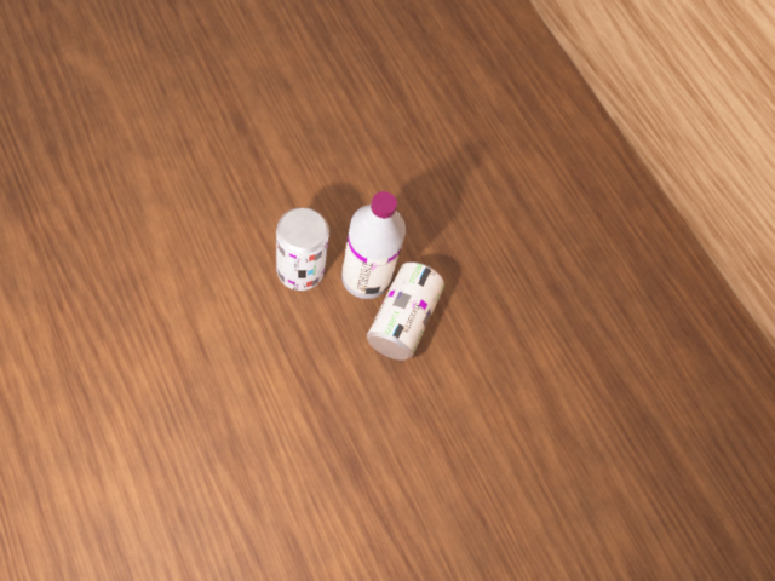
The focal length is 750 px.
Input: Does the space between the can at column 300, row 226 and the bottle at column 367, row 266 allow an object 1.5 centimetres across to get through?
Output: yes
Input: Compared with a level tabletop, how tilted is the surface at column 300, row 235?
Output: 0°
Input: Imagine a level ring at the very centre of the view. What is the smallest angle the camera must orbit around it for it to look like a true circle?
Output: 26°
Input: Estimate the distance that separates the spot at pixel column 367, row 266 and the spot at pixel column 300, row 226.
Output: 9.9 centimetres
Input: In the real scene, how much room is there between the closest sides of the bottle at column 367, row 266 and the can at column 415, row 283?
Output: 0.5 centimetres
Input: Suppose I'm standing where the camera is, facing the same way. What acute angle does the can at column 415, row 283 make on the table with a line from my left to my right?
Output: 66°
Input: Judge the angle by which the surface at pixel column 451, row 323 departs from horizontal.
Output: 0°
